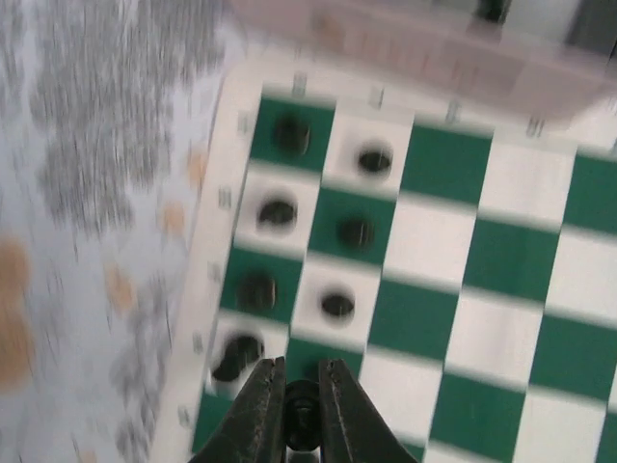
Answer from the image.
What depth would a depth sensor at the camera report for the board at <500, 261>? 7.7 inches
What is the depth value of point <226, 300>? 8.1 inches
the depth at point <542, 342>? 7.6 inches
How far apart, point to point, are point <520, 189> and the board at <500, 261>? 1.4 inches
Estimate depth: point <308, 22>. 7.1 inches
